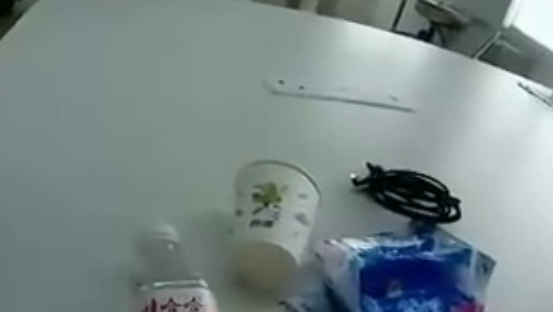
### Set the gripper width for the paper cup at x=275, y=191: how wide is it? Roughly is fine.
58 millimeters

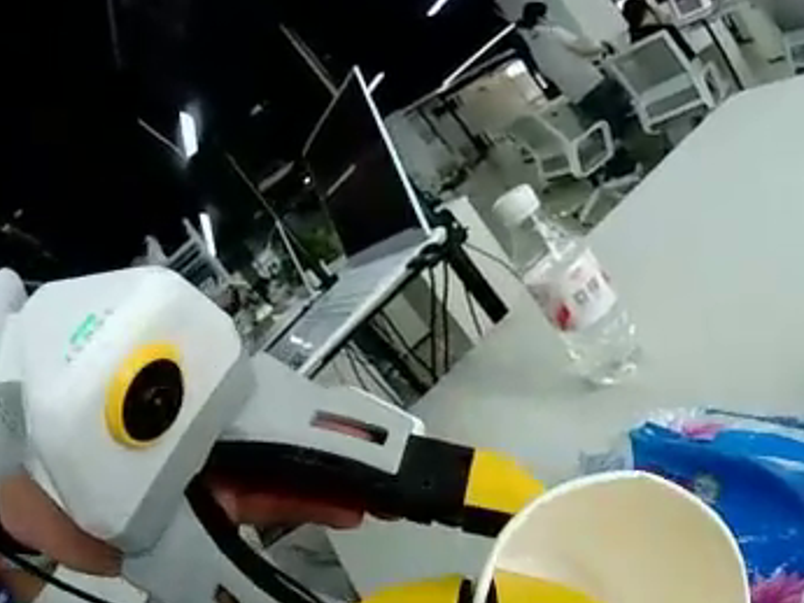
### Set the gripper width for the bottle at x=551, y=257: how wide is it? Roughly is fine.
54 millimeters

